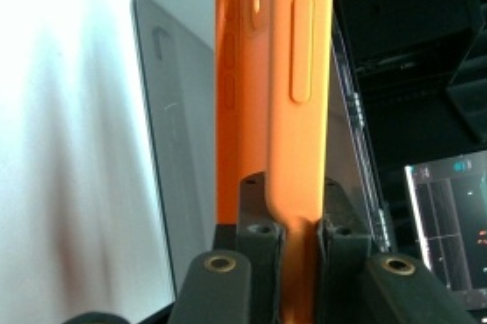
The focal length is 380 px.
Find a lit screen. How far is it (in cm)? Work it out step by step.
Location: (463, 228)
Edge pixels: (450, 158), (482, 307)
Span in the image = √((482 − 450)² + (307 − 158)²) = 152 px
True span ≈ 59.9 cm
Depth = focal length × true span ÷ span in the image = 380 × 59.9 ÷ 152 = 149.8 cm
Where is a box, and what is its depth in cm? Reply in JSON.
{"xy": [177, 140], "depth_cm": 22.1}
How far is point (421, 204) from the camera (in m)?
1.520
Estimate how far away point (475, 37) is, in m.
1.339
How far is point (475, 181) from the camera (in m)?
1.463
